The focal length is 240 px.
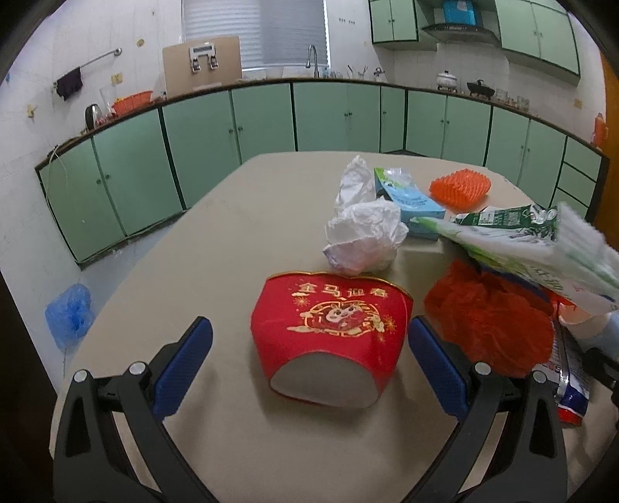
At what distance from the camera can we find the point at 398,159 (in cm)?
42.0

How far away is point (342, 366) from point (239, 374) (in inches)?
2.80

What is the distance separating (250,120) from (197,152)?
389mm

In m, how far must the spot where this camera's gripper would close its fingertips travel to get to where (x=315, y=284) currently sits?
0.020

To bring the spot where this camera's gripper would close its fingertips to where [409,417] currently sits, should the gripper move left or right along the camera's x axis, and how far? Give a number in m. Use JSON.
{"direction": "right", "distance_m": 0.052}

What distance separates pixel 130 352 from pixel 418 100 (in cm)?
262.4

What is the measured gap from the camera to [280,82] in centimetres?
124.8

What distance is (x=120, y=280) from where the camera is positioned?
91.2 centimetres

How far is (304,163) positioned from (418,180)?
20.9cm

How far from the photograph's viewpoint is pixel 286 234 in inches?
9.33

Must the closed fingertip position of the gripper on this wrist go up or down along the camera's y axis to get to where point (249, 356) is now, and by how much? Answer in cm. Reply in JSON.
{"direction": "down", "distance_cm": 2.9}

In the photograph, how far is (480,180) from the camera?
11.07 inches

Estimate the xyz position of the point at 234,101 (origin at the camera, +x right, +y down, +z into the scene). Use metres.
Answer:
(-0.466, -0.914, 1.167)

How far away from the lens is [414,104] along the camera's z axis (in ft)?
6.199

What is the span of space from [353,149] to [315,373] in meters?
2.056

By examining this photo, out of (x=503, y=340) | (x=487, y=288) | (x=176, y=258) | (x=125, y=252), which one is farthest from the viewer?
(x=125, y=252)

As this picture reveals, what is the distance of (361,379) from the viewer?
8.7 cm

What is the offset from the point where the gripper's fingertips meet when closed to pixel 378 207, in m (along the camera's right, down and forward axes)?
(0.040, -0.062, 0.007)

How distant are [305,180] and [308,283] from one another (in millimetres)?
247

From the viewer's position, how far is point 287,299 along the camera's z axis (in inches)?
5.06

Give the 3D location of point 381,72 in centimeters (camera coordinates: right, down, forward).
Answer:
(81.7, -213.9, 212.0)

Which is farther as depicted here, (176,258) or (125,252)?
(125,252)

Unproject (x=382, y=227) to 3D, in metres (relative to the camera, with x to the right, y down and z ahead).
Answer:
(0.041, -0.016, 0.135)

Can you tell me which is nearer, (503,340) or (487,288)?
(503,340)

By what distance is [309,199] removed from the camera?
0.299m

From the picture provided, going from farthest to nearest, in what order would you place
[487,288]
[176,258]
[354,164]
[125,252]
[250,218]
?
[125,252]
[250,218]
[176,258]
[354,164]
[487,288]

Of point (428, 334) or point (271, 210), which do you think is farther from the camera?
point (271, 210)
